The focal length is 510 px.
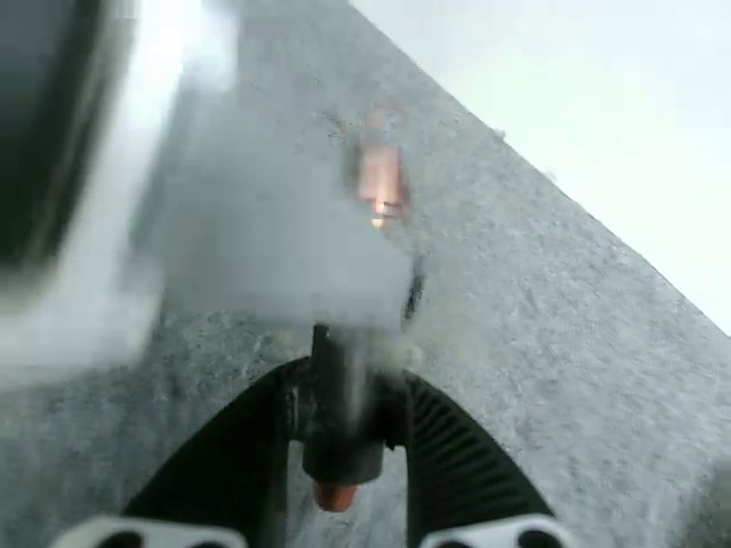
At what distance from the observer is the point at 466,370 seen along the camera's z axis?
0.270 meters

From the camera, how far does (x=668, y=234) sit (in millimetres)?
437

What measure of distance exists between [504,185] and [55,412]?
14.55 inches

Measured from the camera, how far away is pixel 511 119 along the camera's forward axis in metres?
0.494

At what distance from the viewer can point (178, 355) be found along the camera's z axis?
209 mm

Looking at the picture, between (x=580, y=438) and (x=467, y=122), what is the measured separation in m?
0.334

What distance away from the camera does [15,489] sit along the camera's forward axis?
0.157 metres

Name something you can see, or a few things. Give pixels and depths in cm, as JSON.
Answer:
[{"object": "black sleeve", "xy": [343, 417], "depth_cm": 11.3}]

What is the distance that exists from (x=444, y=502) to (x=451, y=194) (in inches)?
13.01

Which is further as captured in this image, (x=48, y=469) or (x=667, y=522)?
(x=667, y=522)

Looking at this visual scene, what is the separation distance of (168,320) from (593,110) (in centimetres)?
39.1

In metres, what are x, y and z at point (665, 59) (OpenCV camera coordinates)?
(0.222, -0.168, 0.402)

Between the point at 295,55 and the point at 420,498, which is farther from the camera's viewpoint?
the point at 295,55

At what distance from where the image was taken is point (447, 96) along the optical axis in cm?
53.1

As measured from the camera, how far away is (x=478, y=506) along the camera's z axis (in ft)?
0.274

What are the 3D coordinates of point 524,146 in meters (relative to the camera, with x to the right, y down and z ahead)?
(0.139, -0.123, 0.494)

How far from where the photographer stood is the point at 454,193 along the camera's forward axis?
40.0 cm

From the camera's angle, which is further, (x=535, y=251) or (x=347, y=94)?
(x=347, y=94)
